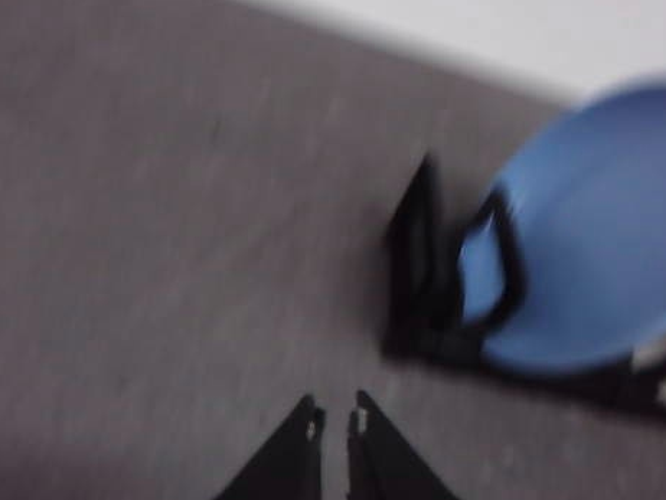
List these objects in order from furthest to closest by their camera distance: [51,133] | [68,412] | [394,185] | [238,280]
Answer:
[394,185], [51,133], [238,280], [68,412]

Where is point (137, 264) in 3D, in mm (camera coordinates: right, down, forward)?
(-117, 9, 393)

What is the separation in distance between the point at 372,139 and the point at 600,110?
0.670ft

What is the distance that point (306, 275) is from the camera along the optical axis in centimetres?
43.1

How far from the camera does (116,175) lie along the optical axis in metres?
0.442

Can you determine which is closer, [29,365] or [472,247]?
[29,365]

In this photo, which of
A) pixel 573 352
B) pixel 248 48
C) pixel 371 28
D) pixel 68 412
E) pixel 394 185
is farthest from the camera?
pixel 371 28

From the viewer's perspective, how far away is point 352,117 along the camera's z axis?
0.594 metres

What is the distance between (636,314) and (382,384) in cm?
14.4

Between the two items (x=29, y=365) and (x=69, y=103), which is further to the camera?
(x=69, y=103)

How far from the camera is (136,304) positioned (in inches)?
14.64

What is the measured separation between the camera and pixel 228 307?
392 mm

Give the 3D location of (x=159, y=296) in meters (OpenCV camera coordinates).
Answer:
(-0.101, 0.027, 0.381)

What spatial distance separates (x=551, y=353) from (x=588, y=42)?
0.496 m

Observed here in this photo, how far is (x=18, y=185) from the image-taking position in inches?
16.05

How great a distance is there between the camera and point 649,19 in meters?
0.717

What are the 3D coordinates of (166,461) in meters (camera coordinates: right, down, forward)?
(-0.079, 0.101, 0.313)

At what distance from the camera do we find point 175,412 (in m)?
0.332

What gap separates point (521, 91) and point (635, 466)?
1.594 ft

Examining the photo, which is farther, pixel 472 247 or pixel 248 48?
pixel 248 48

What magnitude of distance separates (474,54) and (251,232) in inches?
16.94

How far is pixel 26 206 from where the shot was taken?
39.8 centimetres

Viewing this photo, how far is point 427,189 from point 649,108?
14.3 cm
